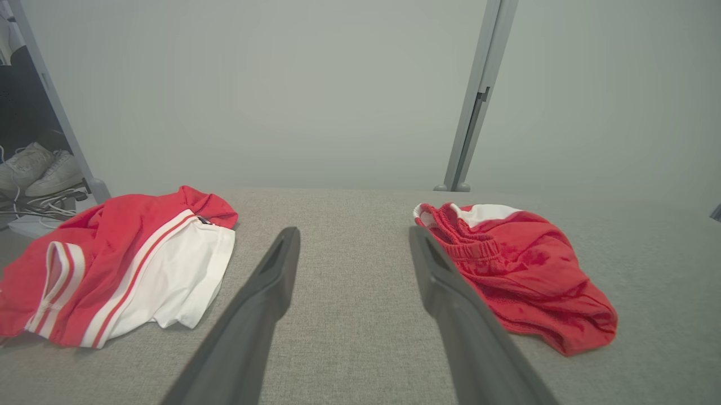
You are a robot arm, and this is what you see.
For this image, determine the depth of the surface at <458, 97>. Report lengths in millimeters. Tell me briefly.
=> Relative to the camera, the surface at <458, 97> sits at a depth of 669 mm.
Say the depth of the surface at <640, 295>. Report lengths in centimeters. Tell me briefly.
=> The estimated depth of the surface at <640, 295> from the camera is 29.1 cm.
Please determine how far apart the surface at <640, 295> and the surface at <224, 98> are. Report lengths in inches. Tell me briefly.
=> As the crow flies, the surface at <640, 295> to the surface at <224, 98> is 31.4 in.
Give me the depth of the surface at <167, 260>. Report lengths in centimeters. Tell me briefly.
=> Looking through the camera, the surface at <167, 260> is about 26.4 cm away.
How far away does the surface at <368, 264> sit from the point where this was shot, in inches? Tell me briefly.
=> The camera is separated from the surface at <368, 264> by 12.0 in.
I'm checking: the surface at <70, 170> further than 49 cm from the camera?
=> yes
